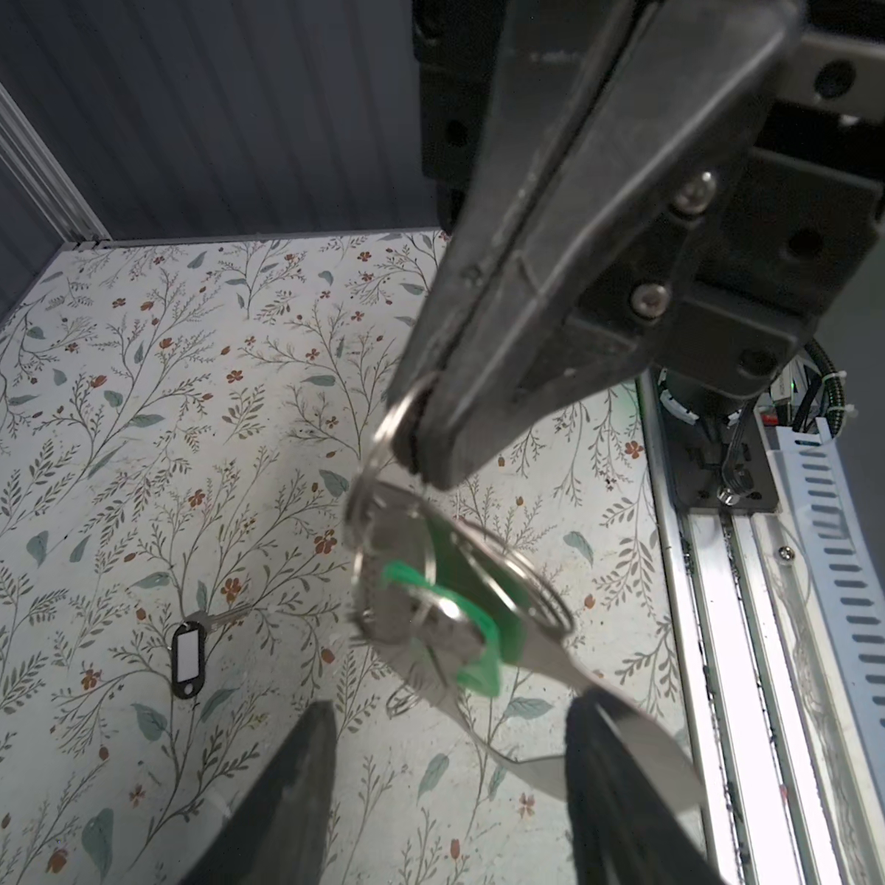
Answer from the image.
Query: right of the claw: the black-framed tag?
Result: No
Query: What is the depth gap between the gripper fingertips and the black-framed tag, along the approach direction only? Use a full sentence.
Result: The gripper's remaining advance to be level with the black-framed tag is 19.7 cm.
